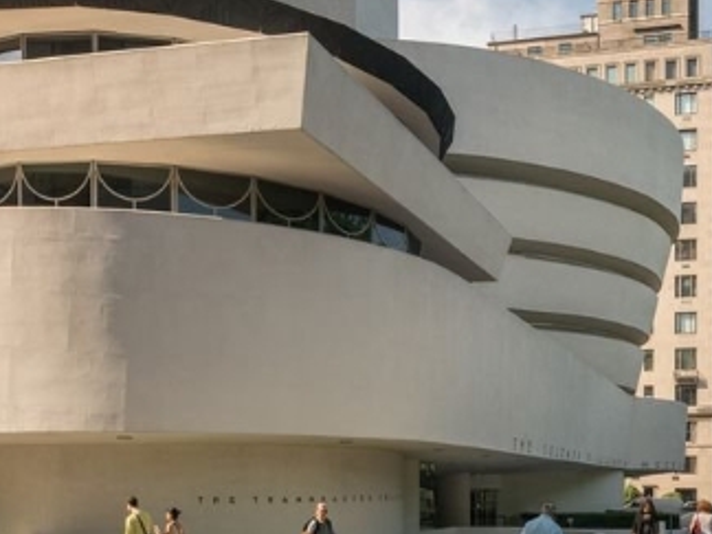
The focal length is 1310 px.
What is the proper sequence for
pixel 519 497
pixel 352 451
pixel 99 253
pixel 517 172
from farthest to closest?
pixel 519 497 > pixel 517 172 > pixel 352 451 > pixel 99 253

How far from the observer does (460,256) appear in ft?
122

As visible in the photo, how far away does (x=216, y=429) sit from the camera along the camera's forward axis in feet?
89.8

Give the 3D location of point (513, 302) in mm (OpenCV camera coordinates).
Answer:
(6241, 1421, 51965)

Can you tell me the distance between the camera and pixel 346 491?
3265 centimetres

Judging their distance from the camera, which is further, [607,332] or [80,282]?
[607,332]

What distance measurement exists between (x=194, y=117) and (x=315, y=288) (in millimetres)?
4786

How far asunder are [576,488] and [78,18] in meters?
40.0

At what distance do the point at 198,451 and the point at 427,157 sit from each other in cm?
838

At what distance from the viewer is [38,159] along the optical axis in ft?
91.1

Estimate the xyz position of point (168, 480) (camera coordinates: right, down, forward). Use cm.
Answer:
(-398, 461, 3006)

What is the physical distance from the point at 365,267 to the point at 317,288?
4.32 ft

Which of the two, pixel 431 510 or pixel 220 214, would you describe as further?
pixel 431 510

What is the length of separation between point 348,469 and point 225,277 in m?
7.68

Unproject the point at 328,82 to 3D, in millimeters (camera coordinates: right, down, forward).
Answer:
(-513, -3557, 25413)

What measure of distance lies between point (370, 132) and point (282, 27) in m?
4.55

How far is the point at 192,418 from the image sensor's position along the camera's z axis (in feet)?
89.3

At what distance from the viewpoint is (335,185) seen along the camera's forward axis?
29.4 m

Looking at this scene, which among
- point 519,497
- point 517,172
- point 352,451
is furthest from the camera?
point 519,497

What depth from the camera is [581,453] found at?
1948 inches

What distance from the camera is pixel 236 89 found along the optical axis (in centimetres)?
2505

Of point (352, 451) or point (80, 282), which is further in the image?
point (352, 451)

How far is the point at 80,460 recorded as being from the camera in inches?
1177
